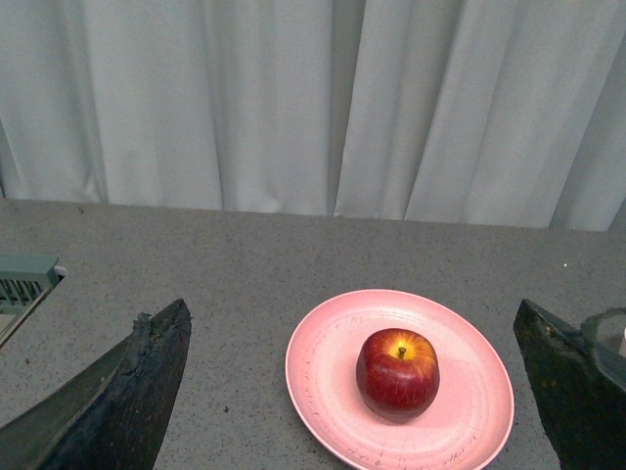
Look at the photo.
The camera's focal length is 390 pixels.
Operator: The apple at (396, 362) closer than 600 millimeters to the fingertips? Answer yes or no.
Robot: Yes.
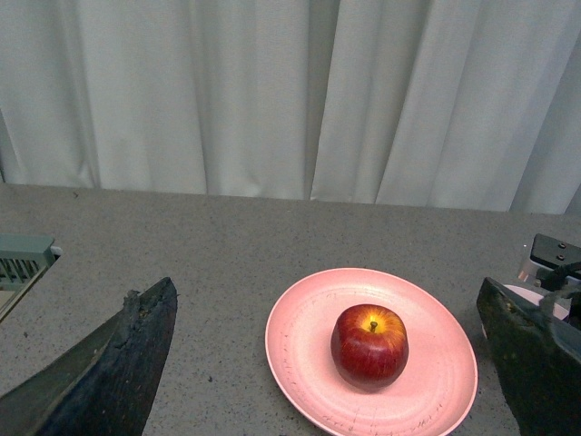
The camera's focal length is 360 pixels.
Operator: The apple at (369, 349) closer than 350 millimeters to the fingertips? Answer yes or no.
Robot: Yes.
